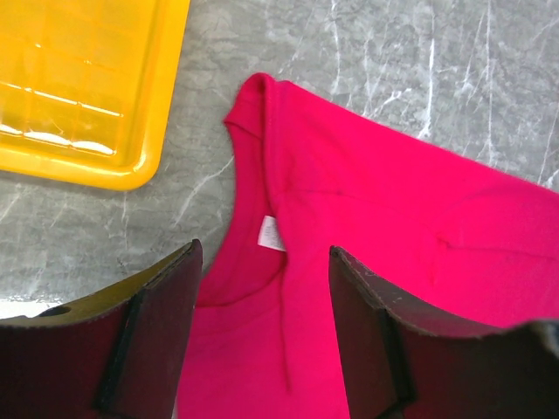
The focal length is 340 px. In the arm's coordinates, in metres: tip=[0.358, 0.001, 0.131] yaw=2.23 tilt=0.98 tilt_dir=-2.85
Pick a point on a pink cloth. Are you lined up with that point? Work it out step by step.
Pink cloth: at (449, 227)
Spot straight below the gripper: (196, 235)
Error right in the picture ≈ 0.275 m
Error up in the picture ≈ 0.003 m
Picture right, in the arm's axes = (cos(yaw), sin(yaw)) = (cos(2.23), sin(2.23)) = (-0.612, 0.790)
Picture up, in the arm's axes = (-sin(yaw), cos(yaw)) = (-0.790, -0.612)
Move = error right * picture right + error up * picture up = 0.275 * (-0.612, 0.790) + 0.003 * (-0.790, -0.612) = (-0.171, 0.215) m
Goal = tip + move = (0.358, 0.001) + (-0.171, 0.215) = (0.187, 0.216) m
Distance to move = sqrt((-0.171)^2 + 0.215^2) = 0.275 m
Lined up (within 0.02 m)? 0.275 >= 0.02, so no
